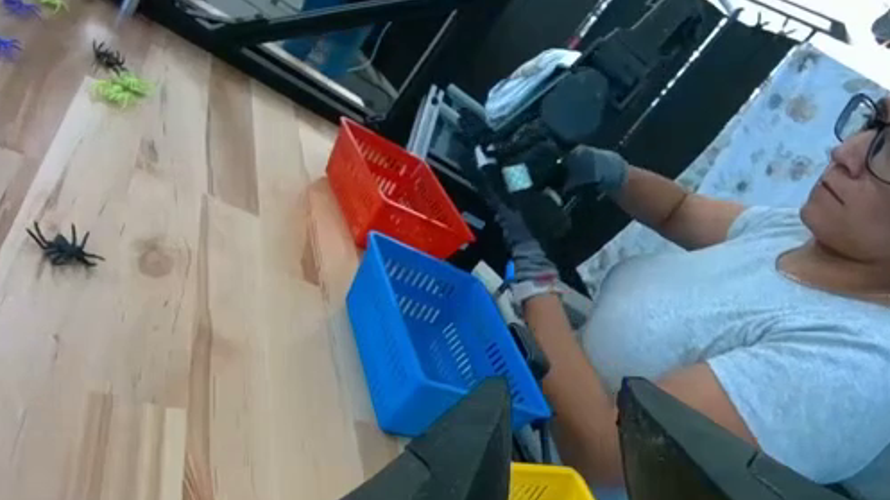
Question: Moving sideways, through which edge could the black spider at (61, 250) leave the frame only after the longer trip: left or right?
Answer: right

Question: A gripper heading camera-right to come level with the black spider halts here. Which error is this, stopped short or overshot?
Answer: overshot

